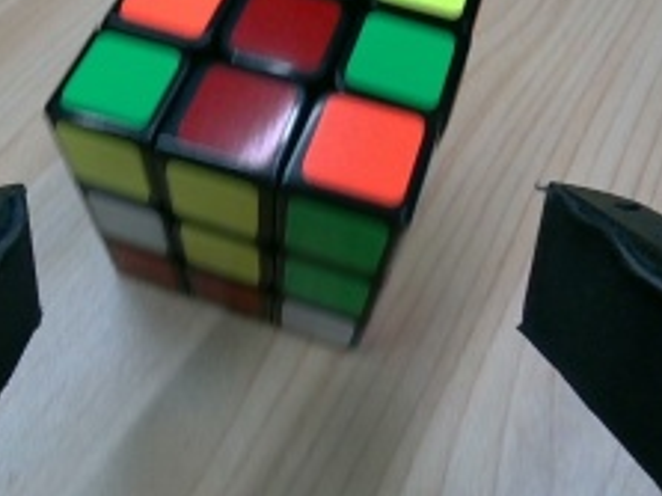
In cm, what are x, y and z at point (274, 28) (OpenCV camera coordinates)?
(-0.9, -3.5, 10.2)

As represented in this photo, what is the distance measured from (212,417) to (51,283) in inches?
1.85

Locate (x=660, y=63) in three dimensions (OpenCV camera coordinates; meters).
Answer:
(0.087, -0.049, 0.185)

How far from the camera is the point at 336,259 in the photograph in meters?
0.10

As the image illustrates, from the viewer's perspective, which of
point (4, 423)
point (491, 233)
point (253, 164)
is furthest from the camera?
point (491, 233)

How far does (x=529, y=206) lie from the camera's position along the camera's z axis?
0.525 ft

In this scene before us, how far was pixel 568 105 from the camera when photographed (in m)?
0.17

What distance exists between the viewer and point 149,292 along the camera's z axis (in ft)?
0.46

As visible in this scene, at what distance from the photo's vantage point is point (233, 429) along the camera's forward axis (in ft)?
0.42

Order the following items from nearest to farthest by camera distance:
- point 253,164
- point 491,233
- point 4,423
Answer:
1. point 253,164
2. point 4,423
3. point 491,233

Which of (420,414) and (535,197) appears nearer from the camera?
(420,414)

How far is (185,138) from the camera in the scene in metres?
0.09

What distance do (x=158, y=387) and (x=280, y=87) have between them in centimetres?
6.9

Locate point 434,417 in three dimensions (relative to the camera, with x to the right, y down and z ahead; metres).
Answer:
(0.020, 0.034, 0.135)

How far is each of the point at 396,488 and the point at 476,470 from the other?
0.053 ft

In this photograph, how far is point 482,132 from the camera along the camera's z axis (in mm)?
168

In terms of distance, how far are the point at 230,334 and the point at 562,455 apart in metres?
0.07

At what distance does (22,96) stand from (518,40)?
5.29 inches

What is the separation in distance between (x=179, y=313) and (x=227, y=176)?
5.5 cm

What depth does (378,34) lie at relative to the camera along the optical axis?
0.10 metres

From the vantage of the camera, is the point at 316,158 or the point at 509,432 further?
the point at 509,432

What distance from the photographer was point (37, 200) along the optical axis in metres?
0.15
